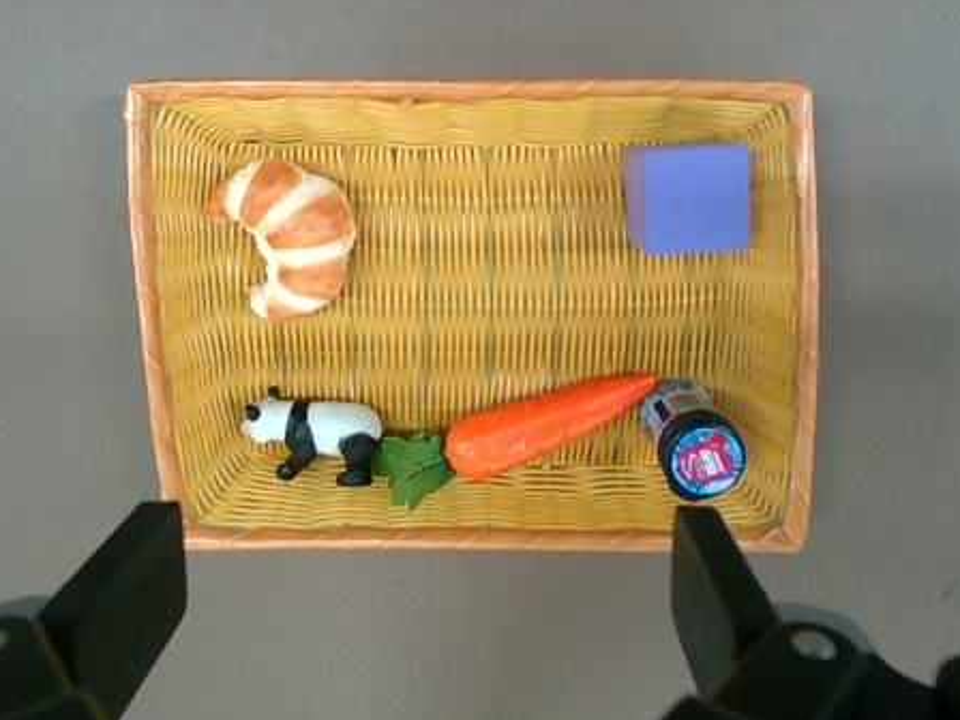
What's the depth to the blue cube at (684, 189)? I'd estimate 47.2 cm.
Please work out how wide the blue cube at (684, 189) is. Just about 7.0 cm.
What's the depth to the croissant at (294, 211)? About 48.8 cm.
